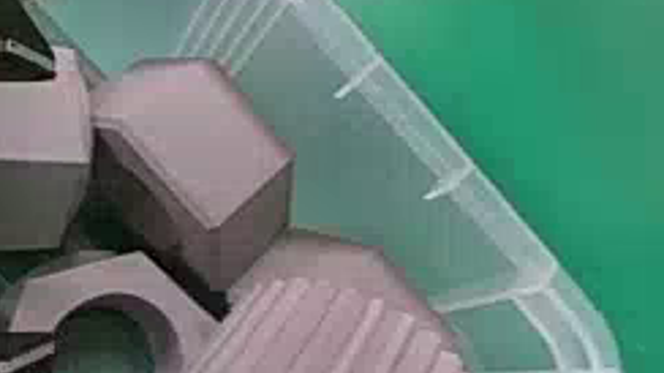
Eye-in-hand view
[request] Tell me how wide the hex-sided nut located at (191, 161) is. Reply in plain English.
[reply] The hex-sided nut located at (191, 161) has a width of 0.090 meters.
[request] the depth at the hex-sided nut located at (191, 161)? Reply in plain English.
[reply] The distance from the camera to the hex-sided nut located at (191, 161) is 0.211 meters.
